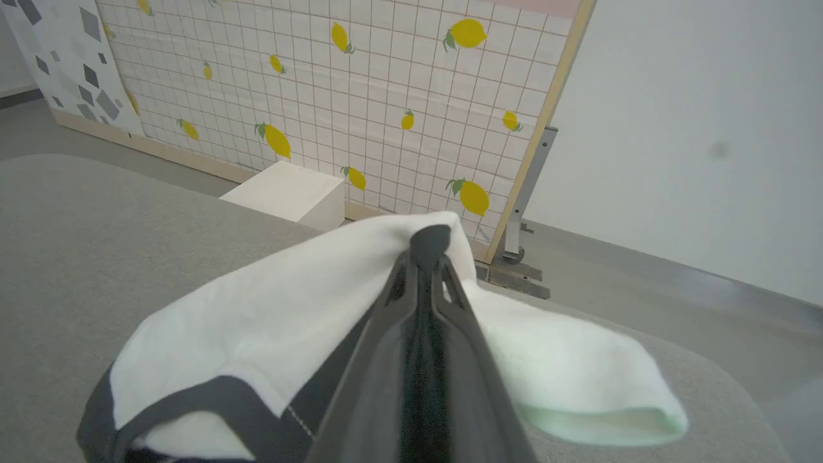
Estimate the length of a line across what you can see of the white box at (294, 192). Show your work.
Real size ≈ 26.8 cm
Edges: (249, 179), (344, 208)
Size in the image = sqrt((344 - 249)^2 + (208 - 179)^2) = 99 px
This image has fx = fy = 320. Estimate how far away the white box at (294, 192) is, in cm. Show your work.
Depth = focal length * real size / size in the image = 320 * 26.8 / 99 = 86.6 cm
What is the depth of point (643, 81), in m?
0.72
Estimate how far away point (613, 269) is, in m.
1.00
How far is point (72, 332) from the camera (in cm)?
24.8
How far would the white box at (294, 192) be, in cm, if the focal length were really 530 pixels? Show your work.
Depth = focal length * real size / size in the image = 530 * 26.8 / 99 = 143.5 cm
